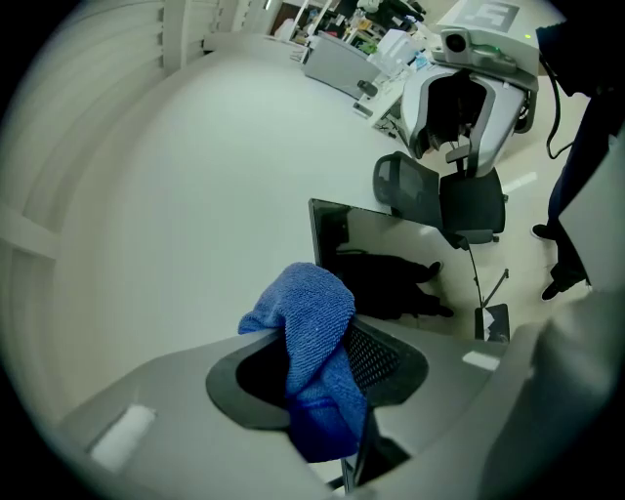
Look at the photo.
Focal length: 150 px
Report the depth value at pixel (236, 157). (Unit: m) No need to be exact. About 0.57 m from the camera.
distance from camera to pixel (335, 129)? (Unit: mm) Looks like 912 mm.
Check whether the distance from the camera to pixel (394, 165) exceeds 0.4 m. yes
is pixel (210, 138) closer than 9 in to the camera no
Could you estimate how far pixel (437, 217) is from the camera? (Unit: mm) Roughly 828 mm from the viewpoint.
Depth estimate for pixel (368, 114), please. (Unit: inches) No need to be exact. Its depth is about 45 in.
